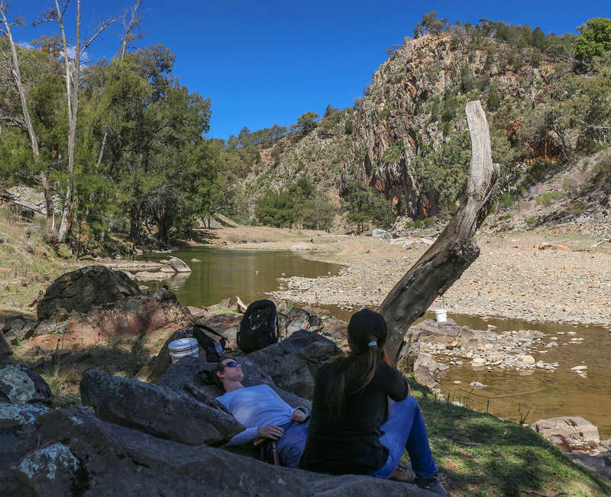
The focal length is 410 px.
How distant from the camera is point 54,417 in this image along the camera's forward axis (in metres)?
1.65

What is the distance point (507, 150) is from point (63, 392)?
39753 mm

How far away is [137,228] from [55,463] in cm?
3259

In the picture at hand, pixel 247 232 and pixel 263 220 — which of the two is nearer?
pixel 247 232

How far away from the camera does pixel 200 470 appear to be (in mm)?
1619

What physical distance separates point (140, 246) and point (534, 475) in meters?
33.6

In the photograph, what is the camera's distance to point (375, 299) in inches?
578

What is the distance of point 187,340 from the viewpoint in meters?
4.65

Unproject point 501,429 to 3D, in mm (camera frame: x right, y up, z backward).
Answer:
(1994, -1843, -4188)

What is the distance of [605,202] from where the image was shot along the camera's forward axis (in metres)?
25.5

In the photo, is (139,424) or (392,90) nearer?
(139,424)

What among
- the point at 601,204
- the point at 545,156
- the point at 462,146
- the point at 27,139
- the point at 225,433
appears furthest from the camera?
the point at 462,146

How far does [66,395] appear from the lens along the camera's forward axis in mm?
4516

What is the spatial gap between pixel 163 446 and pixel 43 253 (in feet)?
59.0

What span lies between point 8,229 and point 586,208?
105ft

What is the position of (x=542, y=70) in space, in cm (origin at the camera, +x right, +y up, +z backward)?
(3027, 2271, -5250)

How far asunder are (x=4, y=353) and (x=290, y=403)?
4.37 metres

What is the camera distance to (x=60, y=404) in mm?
3289

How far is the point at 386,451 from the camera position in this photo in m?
2.38

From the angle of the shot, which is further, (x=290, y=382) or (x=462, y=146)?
(x=462, y=146)

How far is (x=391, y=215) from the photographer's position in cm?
6138

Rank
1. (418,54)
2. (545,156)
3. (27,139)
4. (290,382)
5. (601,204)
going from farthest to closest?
(418,54), (545,156), (601,204), (27,139), (290,382)

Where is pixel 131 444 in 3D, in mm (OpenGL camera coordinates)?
(-680, -768, -1609)
